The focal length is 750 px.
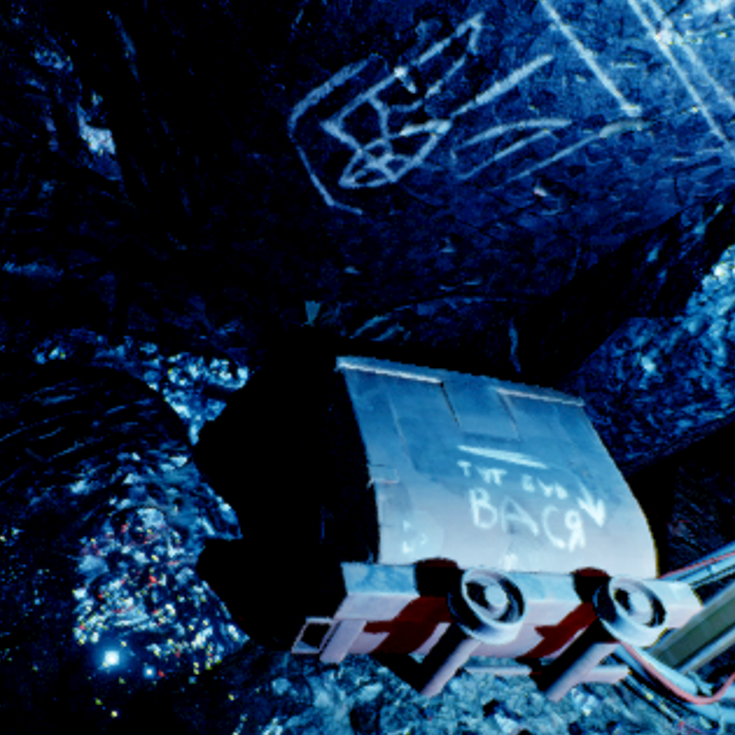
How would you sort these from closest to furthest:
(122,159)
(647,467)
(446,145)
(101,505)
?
(101,505)
(446,145)
(122,159)
(647,467)

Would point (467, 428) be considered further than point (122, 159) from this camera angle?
No

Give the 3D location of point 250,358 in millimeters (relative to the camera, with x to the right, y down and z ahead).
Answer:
(-552, -25, 3509)

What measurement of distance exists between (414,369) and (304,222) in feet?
2.70

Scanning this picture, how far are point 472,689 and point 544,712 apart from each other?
13.7 inches

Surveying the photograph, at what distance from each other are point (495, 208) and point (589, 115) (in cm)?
58

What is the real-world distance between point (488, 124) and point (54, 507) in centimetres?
210

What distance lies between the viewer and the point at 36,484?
8.36ft

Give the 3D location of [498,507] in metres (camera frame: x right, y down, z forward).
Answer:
(0.52, 0.57, 2.96)

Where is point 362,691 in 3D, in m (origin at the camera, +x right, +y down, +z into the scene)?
(-0.02, 1.25, 2.73)

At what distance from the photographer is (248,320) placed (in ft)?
11.9

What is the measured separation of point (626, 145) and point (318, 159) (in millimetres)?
1177

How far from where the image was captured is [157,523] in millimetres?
2685

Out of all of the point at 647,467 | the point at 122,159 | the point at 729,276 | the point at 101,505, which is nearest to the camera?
the point at 101,505

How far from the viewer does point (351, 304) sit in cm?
407

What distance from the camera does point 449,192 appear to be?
10.7 feet

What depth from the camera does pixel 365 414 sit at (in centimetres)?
311

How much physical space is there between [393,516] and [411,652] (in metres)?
0.66

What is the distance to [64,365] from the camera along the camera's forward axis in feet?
10.0

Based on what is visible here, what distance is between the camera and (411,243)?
3582 millimetres

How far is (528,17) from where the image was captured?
2530mm

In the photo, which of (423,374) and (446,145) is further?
(423,374)

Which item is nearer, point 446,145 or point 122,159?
point 446,145
